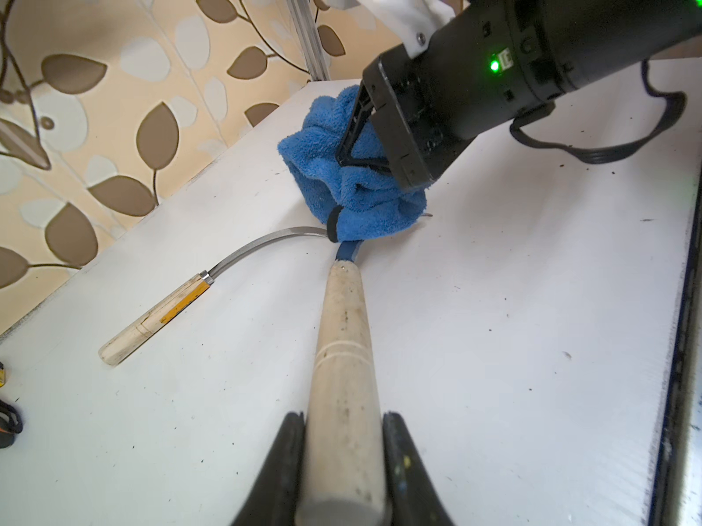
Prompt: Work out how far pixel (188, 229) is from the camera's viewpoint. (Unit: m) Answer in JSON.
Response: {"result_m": 0.467}

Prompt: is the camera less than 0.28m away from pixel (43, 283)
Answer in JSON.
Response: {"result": false}

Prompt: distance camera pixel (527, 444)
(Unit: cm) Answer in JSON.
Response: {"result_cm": 18.2}

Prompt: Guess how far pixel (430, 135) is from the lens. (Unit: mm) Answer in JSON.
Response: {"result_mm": 182}

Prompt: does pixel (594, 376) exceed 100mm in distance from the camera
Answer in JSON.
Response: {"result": true}

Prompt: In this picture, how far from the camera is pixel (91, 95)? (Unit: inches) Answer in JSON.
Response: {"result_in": 18.3}

